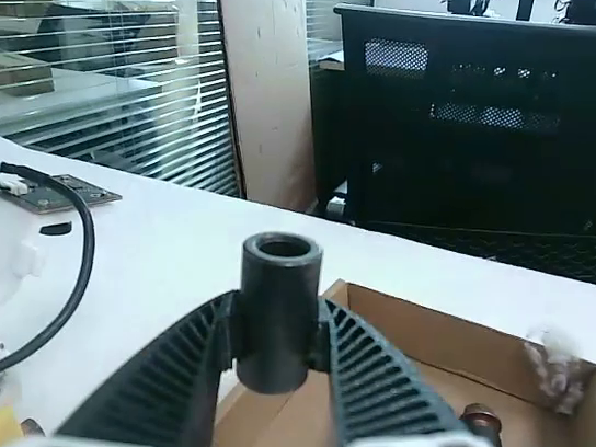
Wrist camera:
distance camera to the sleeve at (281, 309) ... 11.8 cm
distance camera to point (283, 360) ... 12.3 cm
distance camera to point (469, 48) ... 69.5 cm
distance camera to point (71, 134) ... 95.7 cm
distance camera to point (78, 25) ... 106.7 cm
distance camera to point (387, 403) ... 9.0 cm
